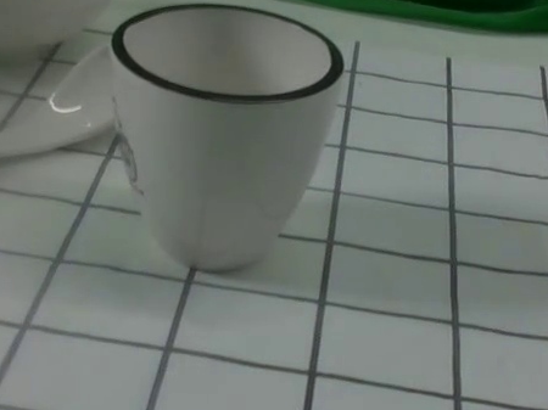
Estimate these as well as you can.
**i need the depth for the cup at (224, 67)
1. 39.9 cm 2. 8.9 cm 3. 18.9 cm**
1. 39.9 cm

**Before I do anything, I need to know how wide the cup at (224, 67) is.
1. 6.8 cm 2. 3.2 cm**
1. 6.8 cm

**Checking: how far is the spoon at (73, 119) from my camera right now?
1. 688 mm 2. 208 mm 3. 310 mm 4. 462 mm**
4. 462 mm

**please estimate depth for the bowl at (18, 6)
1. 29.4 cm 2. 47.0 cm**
2. 47.0 cm

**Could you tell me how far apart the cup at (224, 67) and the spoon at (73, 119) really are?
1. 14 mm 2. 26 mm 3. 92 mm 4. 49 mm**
3. 92 mm

